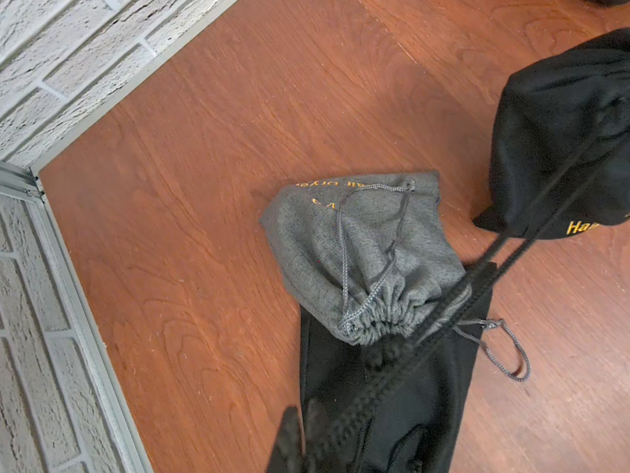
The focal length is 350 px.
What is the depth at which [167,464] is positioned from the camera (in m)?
0.410

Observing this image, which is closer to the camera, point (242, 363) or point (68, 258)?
point (242, 363)

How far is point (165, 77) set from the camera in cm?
50.5

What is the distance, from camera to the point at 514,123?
224 mm

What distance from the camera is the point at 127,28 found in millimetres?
474

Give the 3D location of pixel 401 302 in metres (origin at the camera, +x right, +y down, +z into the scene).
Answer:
(0.057, 0.040, 0.234)

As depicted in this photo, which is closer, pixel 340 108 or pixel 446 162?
pixel 446 162

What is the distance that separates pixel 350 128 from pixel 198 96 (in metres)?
0.227

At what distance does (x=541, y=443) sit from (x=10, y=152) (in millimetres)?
751

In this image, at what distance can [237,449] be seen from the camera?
1.291 ft

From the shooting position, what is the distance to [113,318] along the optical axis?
45.6 cm

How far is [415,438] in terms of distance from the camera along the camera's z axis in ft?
0.964

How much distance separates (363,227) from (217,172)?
271mm

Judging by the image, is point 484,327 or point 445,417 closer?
point 445,417

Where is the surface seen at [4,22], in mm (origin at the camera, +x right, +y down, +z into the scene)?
(-363, -235, 387)

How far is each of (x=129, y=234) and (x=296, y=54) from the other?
1.056ft

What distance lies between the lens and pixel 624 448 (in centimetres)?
32.2
